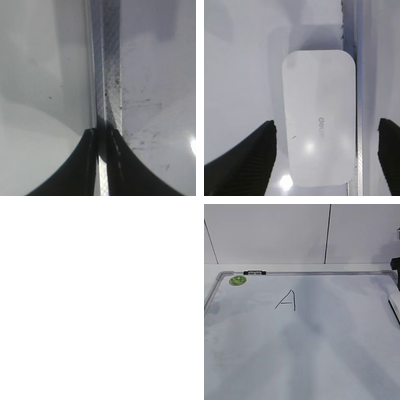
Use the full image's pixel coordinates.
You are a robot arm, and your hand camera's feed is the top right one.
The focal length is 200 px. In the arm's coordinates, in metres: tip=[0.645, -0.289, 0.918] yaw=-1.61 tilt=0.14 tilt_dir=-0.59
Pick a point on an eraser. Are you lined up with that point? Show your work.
Eraser: at (319, 117)
Going straight down, the gripper lands at: (321, 101)
Error right in the picture ~ -0.001 m
Error up in the picture ~ -0.015 m
Picture right, in the arm's axes = (cos(yaw), sin(yaw)) = (cos(-1.61), sin(-1.61)) = (-0.039, -0.999)
Picture up, in the arm's axes = (-sin(yaw), cos(yaw)) = (0.999, -0.039)
Move = error right * picture right + error up * picture up = -0.001 * (-0.039, -0.999) + (-0.015) * (0.999, -0.039) = (-0.015, 0.002) m
New position = tip + move = (0.645, -0.289) + (-0.015, 0.002) = (0.630, -0.287) m
Distance to move = sqrt((-0.015)**2 + 0.002**2) = 0.015 m
Lined up (within 0.02 m)? 0.015 < 0.02, so yes
